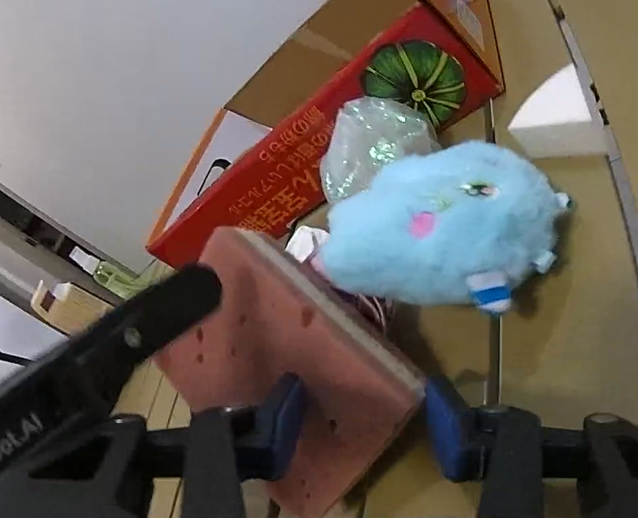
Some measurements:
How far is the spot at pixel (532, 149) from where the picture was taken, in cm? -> The spot at pixel (532, 149) sits about 20.0 centimetres away.
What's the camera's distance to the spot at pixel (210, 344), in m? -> Roughly 0.186 metres from the viewpoint.
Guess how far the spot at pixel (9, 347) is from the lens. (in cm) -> About 123.6 centimetres.
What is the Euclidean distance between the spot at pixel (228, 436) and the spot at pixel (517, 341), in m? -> Best guess: 0.115 metres.
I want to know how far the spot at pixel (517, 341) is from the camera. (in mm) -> Its depth is about 163 millimetres.
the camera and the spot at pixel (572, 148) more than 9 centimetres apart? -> Yes.
